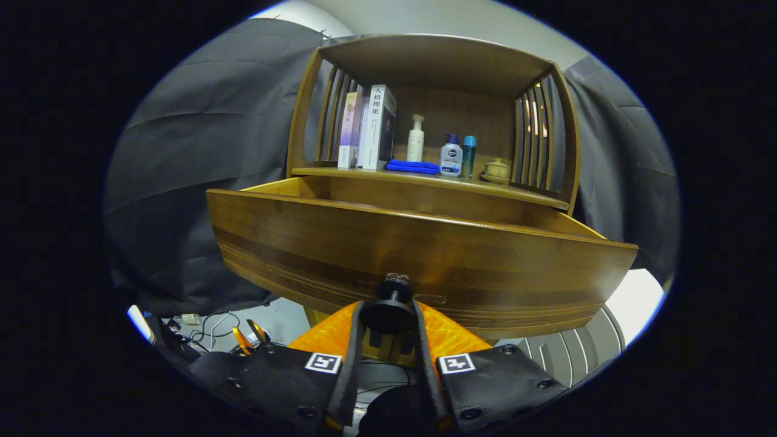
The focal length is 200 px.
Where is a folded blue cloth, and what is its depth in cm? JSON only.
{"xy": [413, 166], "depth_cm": 46.5}
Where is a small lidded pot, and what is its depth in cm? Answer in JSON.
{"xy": [496, 170], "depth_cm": 47.3}
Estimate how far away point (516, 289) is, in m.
0.135
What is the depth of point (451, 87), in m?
0.480
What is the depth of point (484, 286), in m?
0.138
